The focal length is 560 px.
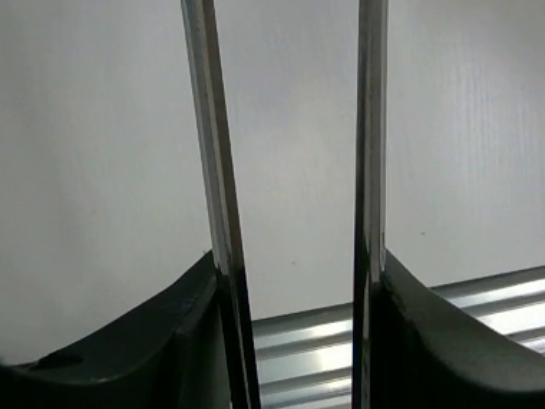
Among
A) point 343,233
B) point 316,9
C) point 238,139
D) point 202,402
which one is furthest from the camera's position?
point 343,233

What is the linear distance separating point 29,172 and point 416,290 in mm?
312

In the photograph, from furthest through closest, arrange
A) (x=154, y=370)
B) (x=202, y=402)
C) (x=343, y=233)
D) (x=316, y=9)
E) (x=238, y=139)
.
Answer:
(x=343, y=233) > (x=238, y=139) > (x=316, y=9) > (x=202, y=402) > (x=154, y=370)

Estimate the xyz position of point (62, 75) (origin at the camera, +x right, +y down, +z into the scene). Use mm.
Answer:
(-125, -77, 336)

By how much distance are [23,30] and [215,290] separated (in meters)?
0.279

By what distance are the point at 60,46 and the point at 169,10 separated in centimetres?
6.8

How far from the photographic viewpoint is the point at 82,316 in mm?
396

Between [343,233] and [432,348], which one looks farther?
[343,233]

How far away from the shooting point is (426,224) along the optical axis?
37.2 centimetres

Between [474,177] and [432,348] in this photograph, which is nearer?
[432,348]

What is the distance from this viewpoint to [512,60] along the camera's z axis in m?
0.333

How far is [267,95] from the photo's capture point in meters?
0.340

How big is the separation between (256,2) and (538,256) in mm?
255

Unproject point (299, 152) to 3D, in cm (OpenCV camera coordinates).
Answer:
(1.7, -3.3, 35.4)

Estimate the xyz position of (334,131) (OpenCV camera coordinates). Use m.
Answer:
(0.039, -0.046, 0.349)

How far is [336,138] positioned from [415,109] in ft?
0.171

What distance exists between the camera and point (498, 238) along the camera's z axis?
377 mm

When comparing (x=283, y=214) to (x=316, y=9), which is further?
(x=283, y=214)

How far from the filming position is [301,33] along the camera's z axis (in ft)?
1.073

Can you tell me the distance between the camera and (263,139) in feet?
1.150

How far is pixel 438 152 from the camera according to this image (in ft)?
1.160

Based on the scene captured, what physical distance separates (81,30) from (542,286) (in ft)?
1.142

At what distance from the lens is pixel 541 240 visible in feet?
1.237
